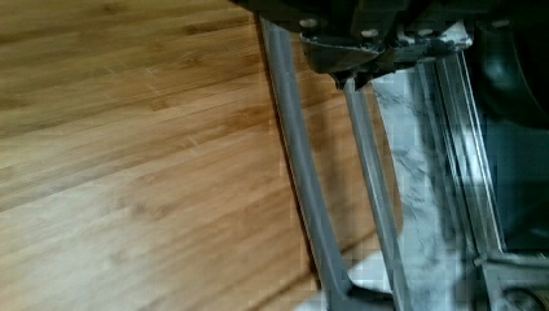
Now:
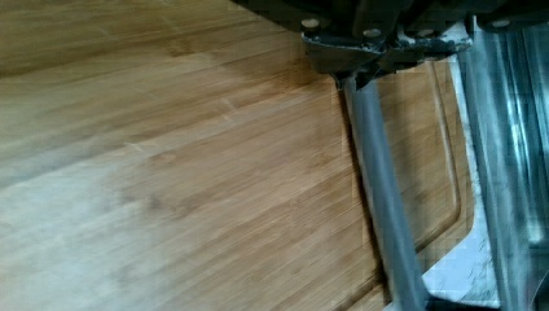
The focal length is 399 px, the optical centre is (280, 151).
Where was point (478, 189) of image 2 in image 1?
[409, 203]
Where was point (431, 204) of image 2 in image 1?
[359, 214]
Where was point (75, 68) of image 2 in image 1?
[89, 120]
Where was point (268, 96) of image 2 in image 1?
[223, 135]
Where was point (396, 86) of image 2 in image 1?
[325, 125]
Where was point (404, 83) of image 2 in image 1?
[332, 123]
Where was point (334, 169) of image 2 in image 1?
[275, 186]
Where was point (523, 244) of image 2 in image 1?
[456, 251]
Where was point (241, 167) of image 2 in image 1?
[202, 185]
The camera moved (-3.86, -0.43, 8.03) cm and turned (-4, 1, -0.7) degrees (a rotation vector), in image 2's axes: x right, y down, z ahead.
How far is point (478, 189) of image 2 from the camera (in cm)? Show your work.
Match in image 1: (409, 203)
Lens distortion: small
Corrected for the turn = (409, 203) rotated by (4, -1, 0.7) degrees = (400, 176)
Shift in x = 400 - 478 = -78 px
Pixels from centre = 400 - 280 = 120 px
Depth = (focal length * move right - pixels from centre * move ahead) / shift = (399 * (-3.86) - 120 * 8.03) / (-78) = (-1540.14 - 963.6) / (-78) = -2503.74 / (-78) = 32.1 cm
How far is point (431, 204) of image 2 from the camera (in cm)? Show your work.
Match in image 1: (359, 214)
Lens distortion: small
Corrected for the turn = (359, 214) rotated by (4, -1, 0.7) degrees = (351, 186)
Shift in x = 351 - 431 = -80 px
Pixels from centre = 351 - 280 = 71 px
Depth = (focal length * move right - pixels from centre * move ahead) / shift = (399 * (-3.86) - 71 * 8.03) / (-80) = (-1540.14 - 570.13) / (-80) = -2110.27 / (-80) = 26.4 cm
